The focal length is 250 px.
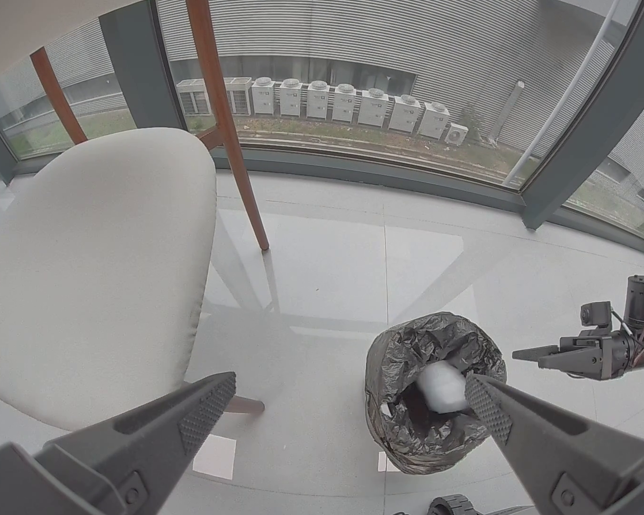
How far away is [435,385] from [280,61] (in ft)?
2.699

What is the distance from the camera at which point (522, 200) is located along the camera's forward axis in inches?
31.67

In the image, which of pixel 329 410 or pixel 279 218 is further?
pixel 279 218

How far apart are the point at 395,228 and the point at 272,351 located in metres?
0.500

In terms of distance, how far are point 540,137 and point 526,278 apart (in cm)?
50.2

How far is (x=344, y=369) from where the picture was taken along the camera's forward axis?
1.775 feet

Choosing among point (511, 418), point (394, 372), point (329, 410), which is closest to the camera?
point (511, 418)

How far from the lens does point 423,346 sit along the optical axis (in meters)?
0.355

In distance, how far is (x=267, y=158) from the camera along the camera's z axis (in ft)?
2.590

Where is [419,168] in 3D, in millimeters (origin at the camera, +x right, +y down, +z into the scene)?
(349, -324, 817)

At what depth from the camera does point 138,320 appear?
157 millimetres

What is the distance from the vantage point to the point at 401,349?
345 millimetres

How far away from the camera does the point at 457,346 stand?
0.365 metres

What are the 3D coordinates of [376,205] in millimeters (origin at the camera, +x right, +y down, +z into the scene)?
(178, -171, 787)

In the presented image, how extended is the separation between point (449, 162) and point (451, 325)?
0.657m

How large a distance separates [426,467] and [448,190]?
0.832 m

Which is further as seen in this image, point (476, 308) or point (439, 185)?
point (439, 185)

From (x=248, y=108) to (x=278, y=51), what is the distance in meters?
0.205

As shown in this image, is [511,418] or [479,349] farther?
[479,349]

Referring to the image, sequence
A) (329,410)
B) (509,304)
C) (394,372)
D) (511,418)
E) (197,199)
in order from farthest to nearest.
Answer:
(509,304) → (329,410) → (394,372) → (197,199) → (511,418)

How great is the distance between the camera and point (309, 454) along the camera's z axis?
0.447 meters

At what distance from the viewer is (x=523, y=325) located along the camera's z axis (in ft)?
1.950

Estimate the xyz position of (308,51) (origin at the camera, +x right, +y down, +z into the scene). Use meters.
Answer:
(-0.044, -0.538, 0.526)
